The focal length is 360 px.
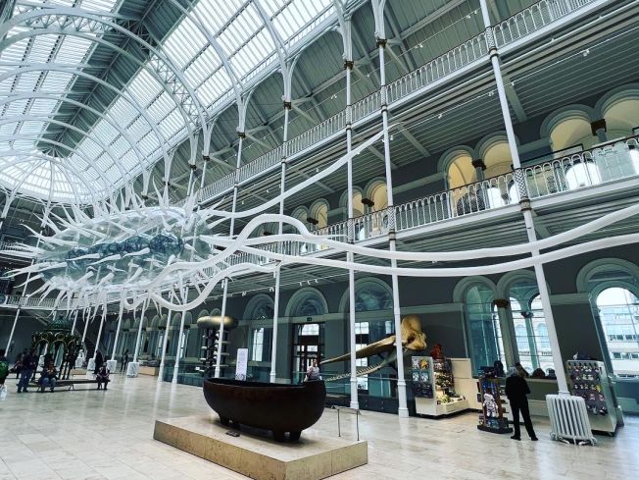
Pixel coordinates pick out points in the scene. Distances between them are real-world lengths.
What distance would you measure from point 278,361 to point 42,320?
20.1m

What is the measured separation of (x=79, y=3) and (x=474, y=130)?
53.0 ft

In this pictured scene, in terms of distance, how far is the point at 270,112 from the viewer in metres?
16.2

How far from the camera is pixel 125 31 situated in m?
12.3

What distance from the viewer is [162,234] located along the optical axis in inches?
113

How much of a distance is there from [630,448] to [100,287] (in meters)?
7.89

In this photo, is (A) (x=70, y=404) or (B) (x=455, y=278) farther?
(B) (x=455, y=278)

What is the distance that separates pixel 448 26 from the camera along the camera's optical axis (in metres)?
11.4

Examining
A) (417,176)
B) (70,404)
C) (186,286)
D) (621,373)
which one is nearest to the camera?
(186,286)

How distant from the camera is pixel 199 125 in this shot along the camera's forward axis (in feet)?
59.4

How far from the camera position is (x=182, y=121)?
61.3 ft

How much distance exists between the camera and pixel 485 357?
10445 millimetres

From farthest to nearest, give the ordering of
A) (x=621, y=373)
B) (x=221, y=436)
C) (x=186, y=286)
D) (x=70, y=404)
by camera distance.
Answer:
(x=621, y=373), (x=70, y=404), (x=221, y=436), (x=186, y=286)

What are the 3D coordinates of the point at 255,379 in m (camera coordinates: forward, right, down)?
(13.57, -2.49, 5.32)

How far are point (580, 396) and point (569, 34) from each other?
7.18 m

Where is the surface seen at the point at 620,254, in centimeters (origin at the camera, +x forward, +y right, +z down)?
(905, 724, 36)

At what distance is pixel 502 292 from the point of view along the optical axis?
1040 centimetres

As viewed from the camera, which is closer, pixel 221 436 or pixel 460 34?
pixel 221 436

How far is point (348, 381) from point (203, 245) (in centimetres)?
979

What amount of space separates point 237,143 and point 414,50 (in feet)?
30.2

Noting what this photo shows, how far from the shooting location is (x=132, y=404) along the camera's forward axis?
8.64m

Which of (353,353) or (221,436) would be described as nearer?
(221,436)

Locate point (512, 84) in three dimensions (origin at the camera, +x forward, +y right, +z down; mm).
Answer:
(9150, 4742, -3839)
